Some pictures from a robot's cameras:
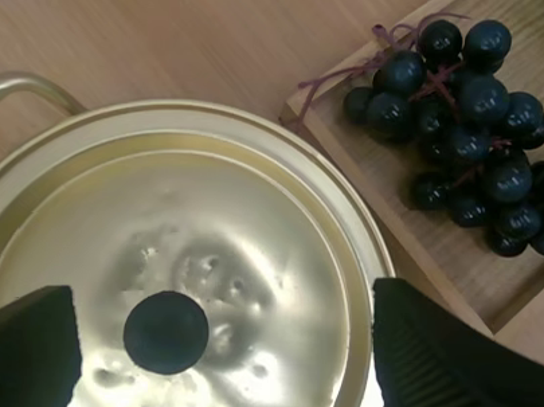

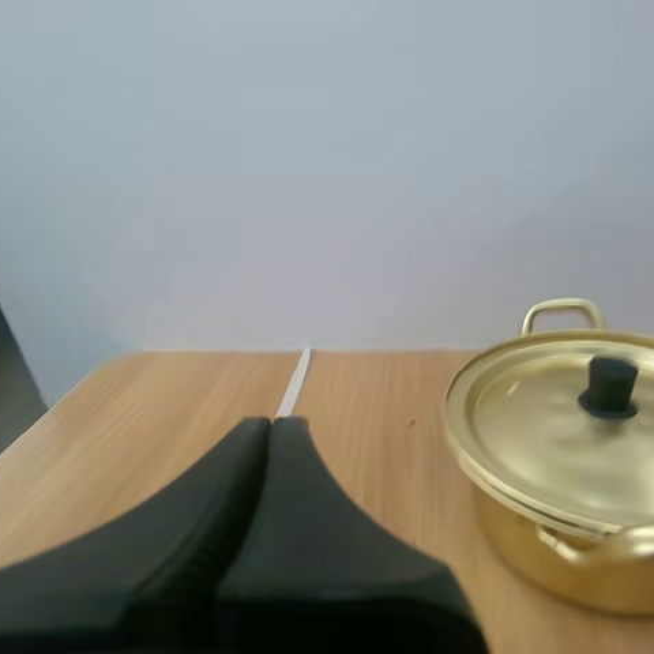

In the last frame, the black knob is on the right.
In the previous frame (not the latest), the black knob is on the left.
